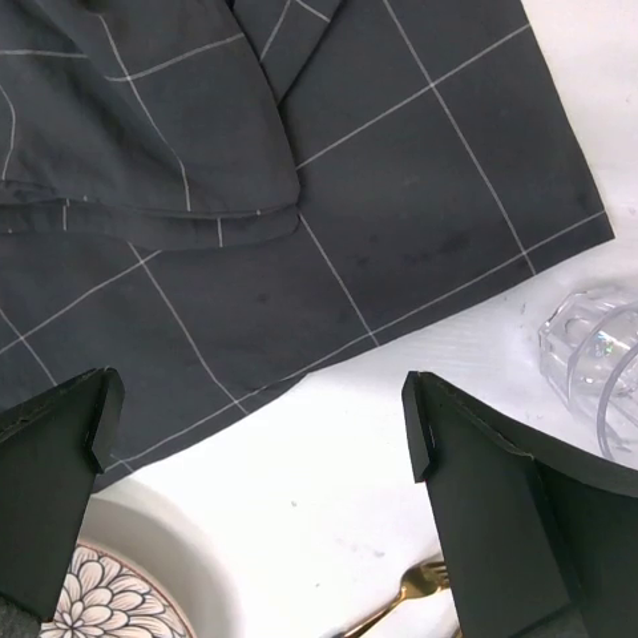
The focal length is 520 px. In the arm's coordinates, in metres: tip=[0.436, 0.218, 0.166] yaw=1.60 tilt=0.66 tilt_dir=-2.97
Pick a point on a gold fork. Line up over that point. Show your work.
Gold fork: at (418, 582)
Spot straight below the gripper: (300, 293)
Offset right in the image ≈ 0.077 m
Offset up in the image ≈ -0.188 m
Image right, in the arm's axes = (cos(yaw), sin(yaw)) = (cos(1.60), sin(1.60)) = (-0.029, 1.000)
Image up, in the arm's axes = (-sin(yaw), cos(yaw)) = (-1.000, -0.029)
Move = offset right × image right + offset up × image up = 0.077 × (-0.029, 1.000) + (-0.188) × (-1.000, -0.029) = (0.186, 0.082) m
Target = tip + move = (0.436, 0.218) + (0.186, 0.082) = (0.622, 0.300) m
Distance to move = √(0.186² + 0.082²) = 0.203 m
Lined up already (within 0.02 m)? 0.203 ≥ 0.02, so no
